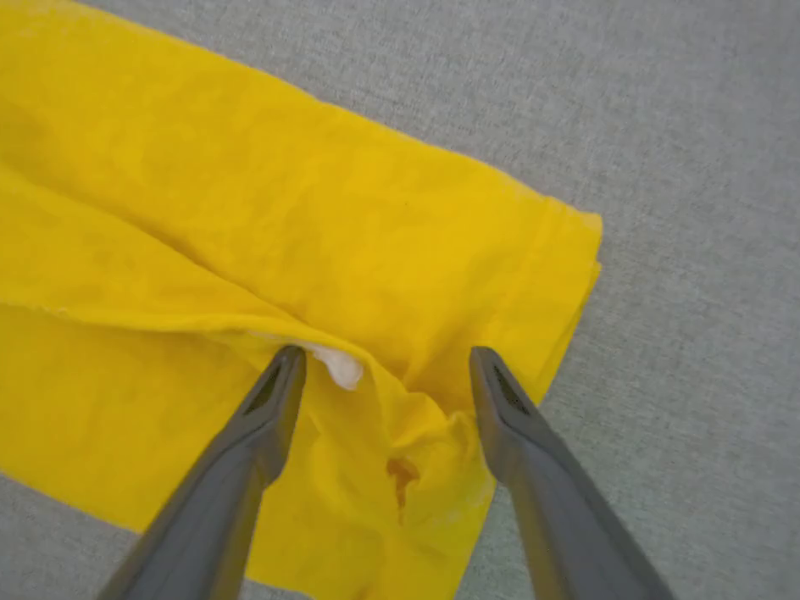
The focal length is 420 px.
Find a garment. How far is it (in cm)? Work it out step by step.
Location: (131, 219)
Edges: (72, 504), (252, 69)
Size in the image = √((252 − 72)² + (504 − 69)²) = 471 px
Physical size ≈ 13.5 cm
Distance = focal length × physical size / size in the image = 420 × 13.5 / 471 = 12.0 cm
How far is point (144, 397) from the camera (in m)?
0.116
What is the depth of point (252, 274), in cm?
11.7
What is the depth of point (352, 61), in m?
0.133
